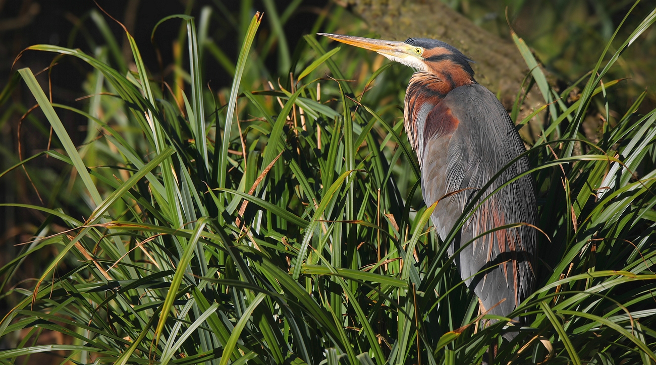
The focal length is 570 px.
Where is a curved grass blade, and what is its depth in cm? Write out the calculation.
Pixel: (233, 103)
Edge pixels: (218, 185), (257, 12)
Size in pixels = sqrt((257 - 218)^2 + (185 - 12)^2) = 177 px
Actual size ≈ 28.0 cm
Depth = focal length * actual size / size in pixels = 570 * 28.0 / 177 = 90.2 cm
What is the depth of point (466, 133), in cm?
95.7
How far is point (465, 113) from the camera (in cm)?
97.6
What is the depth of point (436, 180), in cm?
94.1
